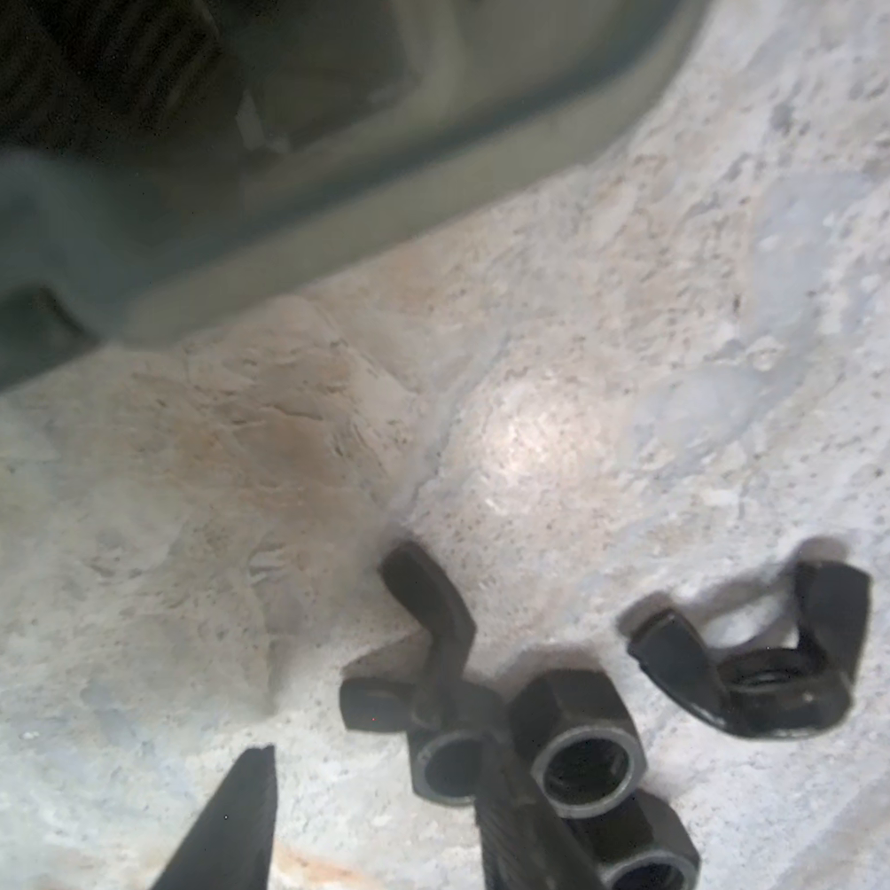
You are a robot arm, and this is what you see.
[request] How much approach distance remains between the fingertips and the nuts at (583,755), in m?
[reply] About 0.008 metres along the axis.
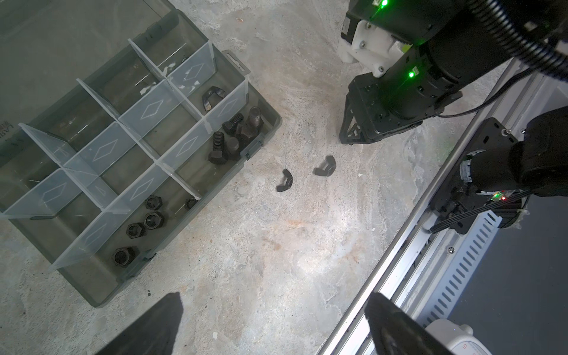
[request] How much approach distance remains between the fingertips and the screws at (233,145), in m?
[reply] About 0.187 metres along the axis.
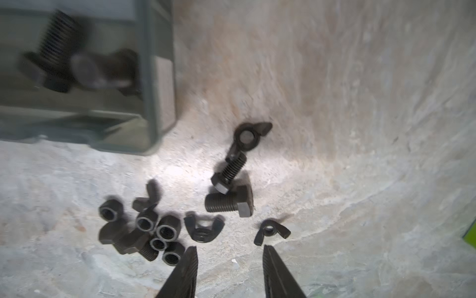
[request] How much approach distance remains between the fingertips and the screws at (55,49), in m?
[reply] About 0.066 metres along the axis.
